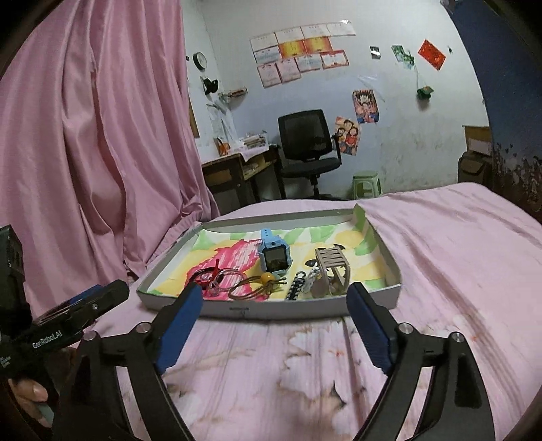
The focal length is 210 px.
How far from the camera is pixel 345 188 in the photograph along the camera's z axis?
6.753ft

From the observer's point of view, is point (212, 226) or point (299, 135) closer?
point (212, 226)

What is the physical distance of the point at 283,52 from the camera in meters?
1.577

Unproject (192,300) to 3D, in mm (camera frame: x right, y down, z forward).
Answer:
(-40, 35, 94)

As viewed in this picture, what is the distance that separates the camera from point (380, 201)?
52.3 centimetres

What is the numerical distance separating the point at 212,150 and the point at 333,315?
1608mm

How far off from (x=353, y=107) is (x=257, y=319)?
2143mm

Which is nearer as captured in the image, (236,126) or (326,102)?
(326,102)

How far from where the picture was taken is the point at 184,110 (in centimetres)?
95.0

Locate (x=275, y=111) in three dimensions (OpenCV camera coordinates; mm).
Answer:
(31, -1185, 1876)

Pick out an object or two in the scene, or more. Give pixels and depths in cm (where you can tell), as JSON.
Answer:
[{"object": "blue watch", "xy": [274, 256], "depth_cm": 27.3}, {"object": "pink bed", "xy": [457, 258]}, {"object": "yellow bead", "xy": [268, 278], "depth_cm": 25.2}, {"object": "flat white box tray", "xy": [305, 310], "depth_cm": 20.1}]

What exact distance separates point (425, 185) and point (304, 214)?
87.36 inches

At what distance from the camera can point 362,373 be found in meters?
0.130

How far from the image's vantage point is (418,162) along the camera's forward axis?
175.4 cm

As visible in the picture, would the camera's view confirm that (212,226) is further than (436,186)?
No

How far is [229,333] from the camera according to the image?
20.1 centimetres

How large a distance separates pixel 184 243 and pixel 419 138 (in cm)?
236.2

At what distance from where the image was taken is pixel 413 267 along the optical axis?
0.239m
